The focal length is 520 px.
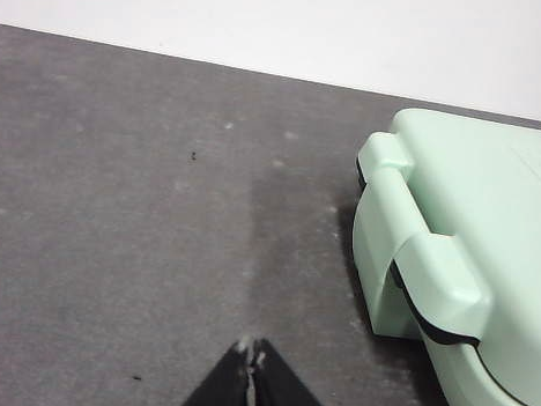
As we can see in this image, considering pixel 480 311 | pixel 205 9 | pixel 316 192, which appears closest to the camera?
pixel 480 311

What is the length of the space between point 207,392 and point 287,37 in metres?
0.644

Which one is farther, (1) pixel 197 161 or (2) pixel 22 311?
(1) pixel 197 161

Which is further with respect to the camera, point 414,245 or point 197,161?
point 197,161

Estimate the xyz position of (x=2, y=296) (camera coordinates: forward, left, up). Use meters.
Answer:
(0.273, 0.142, -0.050)

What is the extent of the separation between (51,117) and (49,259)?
0.669ft

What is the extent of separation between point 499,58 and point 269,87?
31.0 cm

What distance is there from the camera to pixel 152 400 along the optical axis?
23.6 cm

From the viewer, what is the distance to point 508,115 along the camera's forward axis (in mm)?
752

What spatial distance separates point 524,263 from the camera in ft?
0.773

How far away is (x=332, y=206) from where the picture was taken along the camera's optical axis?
0.426 meters

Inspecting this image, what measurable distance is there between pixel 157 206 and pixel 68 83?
0.786ft

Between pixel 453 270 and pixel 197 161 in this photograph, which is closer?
pixel 453 270

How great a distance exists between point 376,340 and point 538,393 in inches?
4.35

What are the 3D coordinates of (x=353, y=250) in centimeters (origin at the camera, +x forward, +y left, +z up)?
(35.2, -5.5, -3.2)

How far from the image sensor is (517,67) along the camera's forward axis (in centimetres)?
72.1

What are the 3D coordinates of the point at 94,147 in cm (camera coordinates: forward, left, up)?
(43.3, 14.6, 4.6)

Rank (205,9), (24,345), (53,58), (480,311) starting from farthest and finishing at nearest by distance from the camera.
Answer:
1. (205,9)
2. (53,58)
3. (24,345)
4. (480,311)

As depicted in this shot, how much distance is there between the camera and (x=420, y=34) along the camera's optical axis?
2.275 feet

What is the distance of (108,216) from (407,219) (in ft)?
0.645

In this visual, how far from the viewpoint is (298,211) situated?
0.411 meters

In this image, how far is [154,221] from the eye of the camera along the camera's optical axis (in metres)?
0.359

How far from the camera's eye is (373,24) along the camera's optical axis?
26.97 inches
